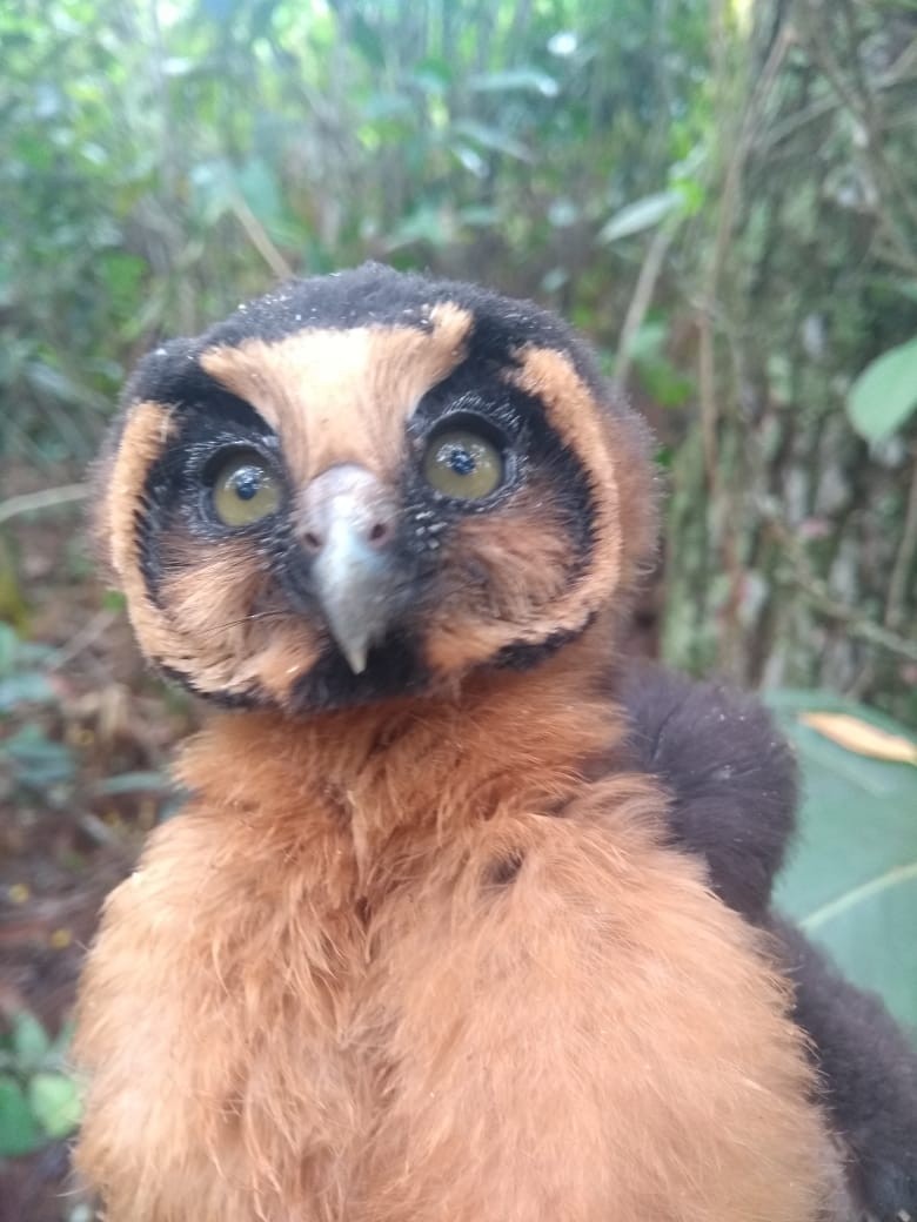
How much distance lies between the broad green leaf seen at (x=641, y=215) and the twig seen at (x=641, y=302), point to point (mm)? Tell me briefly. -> Just about 91 millimeters.
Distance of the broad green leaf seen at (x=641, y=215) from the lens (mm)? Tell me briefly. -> 895 millimeters or so.
